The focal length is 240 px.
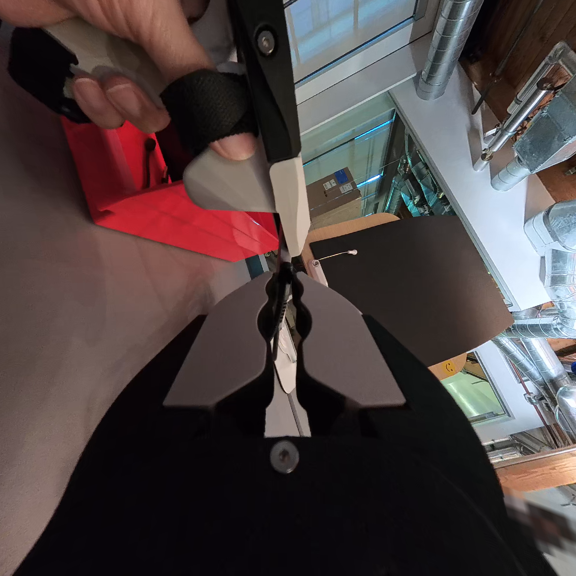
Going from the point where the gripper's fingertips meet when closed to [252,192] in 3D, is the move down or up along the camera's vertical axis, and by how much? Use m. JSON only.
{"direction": "up", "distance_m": 0.041}

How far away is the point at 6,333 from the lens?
12.2 cm

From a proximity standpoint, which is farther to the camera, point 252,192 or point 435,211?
point 435,211

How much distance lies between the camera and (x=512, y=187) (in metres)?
2.491

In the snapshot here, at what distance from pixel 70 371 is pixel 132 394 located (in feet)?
0.378

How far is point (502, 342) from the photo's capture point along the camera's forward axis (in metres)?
2.963

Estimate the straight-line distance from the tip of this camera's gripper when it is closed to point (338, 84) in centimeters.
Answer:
388.1

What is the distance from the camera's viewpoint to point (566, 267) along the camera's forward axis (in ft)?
6.894

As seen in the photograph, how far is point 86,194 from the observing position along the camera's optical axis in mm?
186

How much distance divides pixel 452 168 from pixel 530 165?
0.727 metres

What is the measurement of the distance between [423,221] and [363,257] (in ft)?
0.607

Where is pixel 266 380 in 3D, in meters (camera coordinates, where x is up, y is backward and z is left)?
(-0.028, -0.072, 0.006)

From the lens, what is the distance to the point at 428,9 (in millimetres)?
2604

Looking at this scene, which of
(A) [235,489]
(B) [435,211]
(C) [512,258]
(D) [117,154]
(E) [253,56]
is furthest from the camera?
(B) [435,211]

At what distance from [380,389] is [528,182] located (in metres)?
3.584

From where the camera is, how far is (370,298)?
1.491 feet

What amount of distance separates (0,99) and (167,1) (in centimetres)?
17.5

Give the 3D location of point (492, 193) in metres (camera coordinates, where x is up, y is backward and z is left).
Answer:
(0.988, -2.532, -2.145)

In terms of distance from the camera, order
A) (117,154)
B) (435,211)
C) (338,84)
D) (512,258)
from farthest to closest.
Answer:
(435,211)
(338,84)
(512,258)
(117,154)

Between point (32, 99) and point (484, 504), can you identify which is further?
point (32, 99)

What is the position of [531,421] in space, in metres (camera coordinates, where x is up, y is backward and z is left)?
(-1.770, -3.193, -3.221)

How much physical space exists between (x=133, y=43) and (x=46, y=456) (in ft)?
0.637

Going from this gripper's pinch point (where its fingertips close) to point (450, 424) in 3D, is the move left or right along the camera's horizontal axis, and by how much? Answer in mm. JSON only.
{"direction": "right", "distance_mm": 42}

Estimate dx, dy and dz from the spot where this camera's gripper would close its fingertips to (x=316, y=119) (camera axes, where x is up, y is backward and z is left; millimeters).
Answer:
(2104, -2887, -361)

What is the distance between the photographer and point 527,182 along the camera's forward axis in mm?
2464

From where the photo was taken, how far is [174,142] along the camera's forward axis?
12.69 inches

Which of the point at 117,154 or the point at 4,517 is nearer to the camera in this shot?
the point at 4,517
